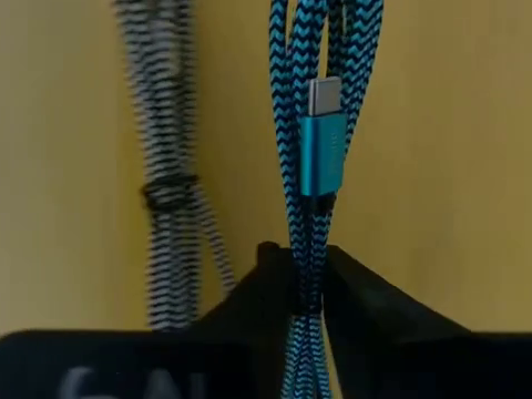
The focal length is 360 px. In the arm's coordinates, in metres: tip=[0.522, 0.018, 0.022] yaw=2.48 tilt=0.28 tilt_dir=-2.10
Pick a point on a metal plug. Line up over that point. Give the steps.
Metal plug: at (320, 145)
Spot straight below the gripper: (311, 265)
Offset right in the image ≈ 0.001 m
Offset up in the image ≈ 0.033 m
Image right, in the arm's axes = (cos(yaw), sin(yaw)) = (cos(2.48), sin(2.48)) = (-0.789, 0.614)
Image up, in the arm's axes = (-sin(yaw), cos(yaw)) = (-0.614, -0.789)
Move = offset right × image right + offset up × image up = 0.001 × (-0.789, 0.614) + 0.033 × (-0.614, -0.789) = (-0.021, -0.025) m
Target = tip + move = (0.522, 0.018) + (-0.021, -0.025) = (0.501, -0.007) m
Distance to move = √((-0.021)² + (-0.025)²) = 0.033 m
Lined up before the move (within 0.02 m)? 0.033 ≥ 0.02, so no
